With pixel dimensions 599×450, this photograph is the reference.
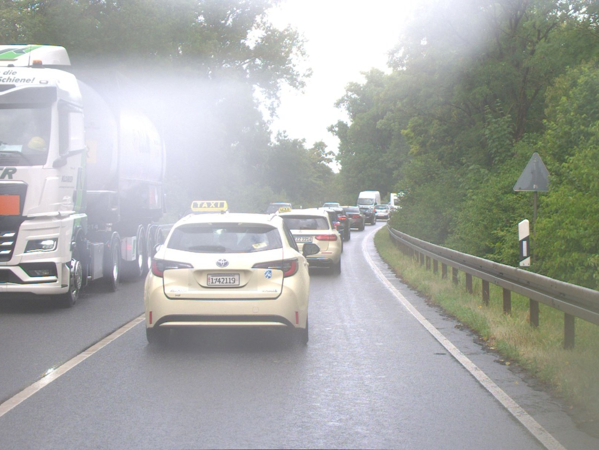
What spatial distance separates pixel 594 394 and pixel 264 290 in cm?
391

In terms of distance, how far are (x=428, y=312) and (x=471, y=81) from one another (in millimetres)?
25552

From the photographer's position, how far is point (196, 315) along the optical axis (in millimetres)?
12778

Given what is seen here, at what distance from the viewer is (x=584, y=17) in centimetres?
4124

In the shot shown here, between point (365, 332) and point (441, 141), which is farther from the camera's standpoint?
point (441, 141)

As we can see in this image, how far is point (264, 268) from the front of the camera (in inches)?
506

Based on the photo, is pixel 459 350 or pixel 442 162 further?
pixel 442 162

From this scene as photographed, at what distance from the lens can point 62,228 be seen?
18671 mm

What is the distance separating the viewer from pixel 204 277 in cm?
1281

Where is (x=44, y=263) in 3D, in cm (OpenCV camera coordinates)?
(-373, 55, 1870)

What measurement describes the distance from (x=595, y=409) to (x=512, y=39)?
3764cm

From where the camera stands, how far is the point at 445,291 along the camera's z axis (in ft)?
70.5

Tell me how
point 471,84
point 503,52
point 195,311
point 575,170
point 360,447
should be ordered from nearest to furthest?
point 360,447 < point 195,311 < point 575,170 < point 471,84 < point 503,52

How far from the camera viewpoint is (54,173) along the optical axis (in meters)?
18.7

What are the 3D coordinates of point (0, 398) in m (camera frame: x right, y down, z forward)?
(-2.37, 1.36, 10.17)

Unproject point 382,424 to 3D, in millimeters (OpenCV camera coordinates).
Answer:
(586, 1399, 9075)

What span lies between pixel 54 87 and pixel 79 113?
524 mm

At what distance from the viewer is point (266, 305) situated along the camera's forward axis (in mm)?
12746

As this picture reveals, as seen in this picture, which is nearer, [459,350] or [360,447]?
[360,447]

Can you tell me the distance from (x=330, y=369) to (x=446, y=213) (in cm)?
3426

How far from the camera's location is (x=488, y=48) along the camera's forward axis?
4317 cm

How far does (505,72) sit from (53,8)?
21.0 m

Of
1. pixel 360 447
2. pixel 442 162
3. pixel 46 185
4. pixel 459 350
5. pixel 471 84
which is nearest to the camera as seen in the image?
pixel 360 447
